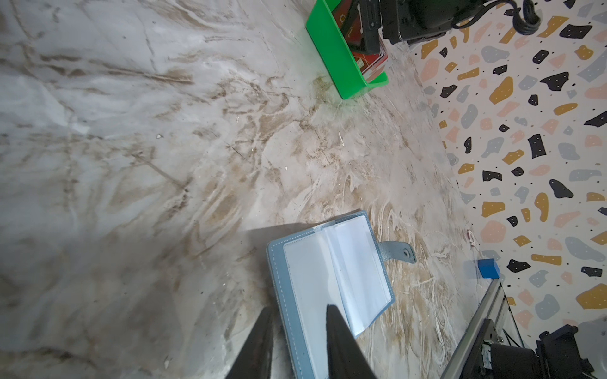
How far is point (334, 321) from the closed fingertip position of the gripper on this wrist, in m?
0.019

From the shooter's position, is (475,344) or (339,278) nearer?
(339,278)

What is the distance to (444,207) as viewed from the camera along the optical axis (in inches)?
18.22

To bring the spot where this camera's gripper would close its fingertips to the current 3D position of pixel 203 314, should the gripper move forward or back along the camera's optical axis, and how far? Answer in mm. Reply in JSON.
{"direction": "forward", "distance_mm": 34}

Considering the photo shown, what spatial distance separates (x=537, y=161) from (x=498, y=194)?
0.104 metres

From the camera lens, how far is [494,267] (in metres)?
0.481

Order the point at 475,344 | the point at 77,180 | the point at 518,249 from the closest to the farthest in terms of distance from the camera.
1. the point at 77,180
2. the point at 475,344
3. the point at 518,249

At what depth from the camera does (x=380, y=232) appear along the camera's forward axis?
0.276 metres

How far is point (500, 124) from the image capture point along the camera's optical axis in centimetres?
57.4

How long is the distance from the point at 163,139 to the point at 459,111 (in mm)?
780

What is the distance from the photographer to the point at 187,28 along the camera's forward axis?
17.8 centimetres

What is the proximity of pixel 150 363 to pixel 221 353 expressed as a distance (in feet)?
0.121

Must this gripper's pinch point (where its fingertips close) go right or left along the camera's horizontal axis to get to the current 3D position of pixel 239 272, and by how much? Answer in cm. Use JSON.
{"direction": "left", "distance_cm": 4.2}

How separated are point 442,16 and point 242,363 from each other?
31.0cm

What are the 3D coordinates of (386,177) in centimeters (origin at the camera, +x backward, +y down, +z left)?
(-32.9, -2.7, -13.4)

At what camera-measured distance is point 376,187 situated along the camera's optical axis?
0.302 meters

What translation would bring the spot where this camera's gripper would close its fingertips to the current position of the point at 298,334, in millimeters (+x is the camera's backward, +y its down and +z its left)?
(-48, 36, 1)

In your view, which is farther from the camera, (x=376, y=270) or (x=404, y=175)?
(x=404, y=175)

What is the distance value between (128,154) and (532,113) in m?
0.814

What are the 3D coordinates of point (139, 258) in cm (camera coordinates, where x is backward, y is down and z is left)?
(-11.8, 3.2, 8.8)

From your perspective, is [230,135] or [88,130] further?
[230,135]

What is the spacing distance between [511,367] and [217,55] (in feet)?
1.860

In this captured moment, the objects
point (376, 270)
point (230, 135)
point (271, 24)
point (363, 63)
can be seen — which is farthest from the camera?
point (363, 63)

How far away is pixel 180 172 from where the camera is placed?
0.469 feet

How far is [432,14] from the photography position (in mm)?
218

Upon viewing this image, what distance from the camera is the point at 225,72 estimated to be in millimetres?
190

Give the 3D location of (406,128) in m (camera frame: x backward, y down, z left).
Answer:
(-0.447, -0.134, -0.224)
